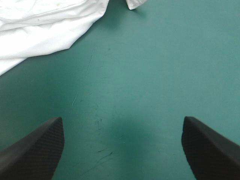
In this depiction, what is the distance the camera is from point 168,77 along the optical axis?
334 millimetres

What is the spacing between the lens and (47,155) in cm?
9.9

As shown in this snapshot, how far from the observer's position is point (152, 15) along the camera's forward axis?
0.36 m

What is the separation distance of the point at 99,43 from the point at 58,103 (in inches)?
5.20

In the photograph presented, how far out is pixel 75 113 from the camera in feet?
1.06

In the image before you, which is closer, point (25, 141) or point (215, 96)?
point (25, 141)

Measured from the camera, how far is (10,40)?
13.52 inches

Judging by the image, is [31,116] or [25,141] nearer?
[25,141]

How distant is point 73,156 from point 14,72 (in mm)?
183

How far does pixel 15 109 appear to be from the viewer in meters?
0.32

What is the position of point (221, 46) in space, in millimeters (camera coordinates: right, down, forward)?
(189, -64, 345)

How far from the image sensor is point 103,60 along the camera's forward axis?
342 millimetres

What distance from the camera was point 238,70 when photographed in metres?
0.34

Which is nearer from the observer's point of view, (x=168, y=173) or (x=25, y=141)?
(x=25, y=141)

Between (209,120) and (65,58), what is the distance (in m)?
0.28

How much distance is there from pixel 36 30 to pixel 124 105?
214mm

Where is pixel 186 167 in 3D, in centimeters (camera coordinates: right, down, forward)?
(10.8, 13.9, 30.1)
